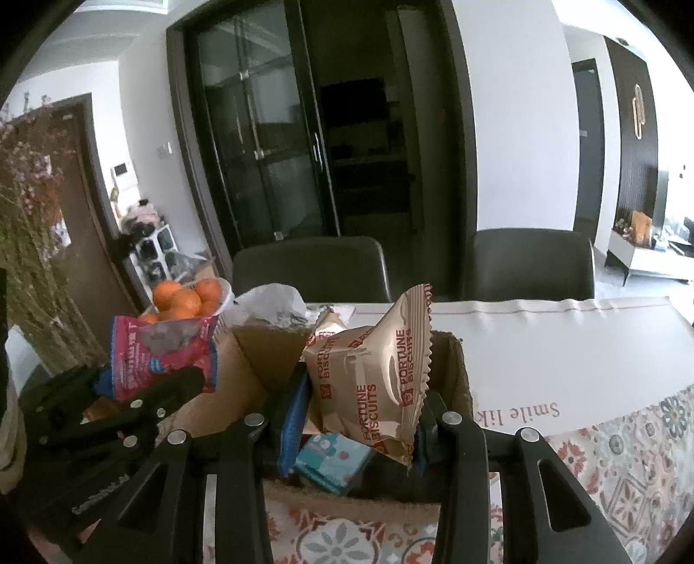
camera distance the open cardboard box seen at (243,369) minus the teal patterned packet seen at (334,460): 9.7 centimetres
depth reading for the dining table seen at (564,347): 34.5 centimetres
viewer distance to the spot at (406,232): 152.5 centimetres
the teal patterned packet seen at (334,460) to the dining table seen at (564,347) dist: 41.2 centimetres
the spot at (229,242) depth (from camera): 161.8 centimetres
